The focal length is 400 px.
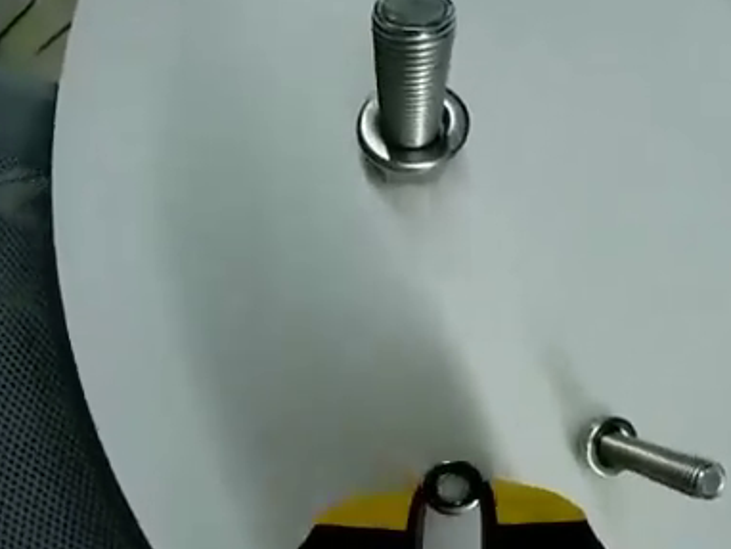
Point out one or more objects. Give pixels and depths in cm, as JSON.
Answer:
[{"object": "washer", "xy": [452, 486], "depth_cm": 11.4}, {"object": "stud", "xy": [414, 75], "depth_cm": 9.4}]

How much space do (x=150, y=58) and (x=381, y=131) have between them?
0.491 feet

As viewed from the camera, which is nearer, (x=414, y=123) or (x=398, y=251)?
(x=414, y=123)

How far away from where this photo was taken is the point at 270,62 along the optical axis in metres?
0.160

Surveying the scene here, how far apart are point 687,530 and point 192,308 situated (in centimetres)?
21.4

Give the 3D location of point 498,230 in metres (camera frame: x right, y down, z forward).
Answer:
(0.045, -0.016, 0.133)

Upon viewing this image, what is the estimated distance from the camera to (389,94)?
0.104 metres

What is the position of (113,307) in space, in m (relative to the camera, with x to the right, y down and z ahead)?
(-0.104, 0.011, 0.143)

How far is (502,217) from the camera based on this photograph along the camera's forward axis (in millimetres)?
134

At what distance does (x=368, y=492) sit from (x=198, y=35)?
0.725 feet

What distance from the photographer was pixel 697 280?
0.121 m

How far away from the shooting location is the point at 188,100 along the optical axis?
161mm

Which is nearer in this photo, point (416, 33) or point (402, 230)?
point (416, 33)

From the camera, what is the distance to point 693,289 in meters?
0.121

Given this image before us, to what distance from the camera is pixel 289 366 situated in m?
0.130

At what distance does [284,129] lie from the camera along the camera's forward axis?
0.151m

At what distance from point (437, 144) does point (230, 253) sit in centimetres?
8.1

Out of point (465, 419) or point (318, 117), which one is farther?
point (318, 117)
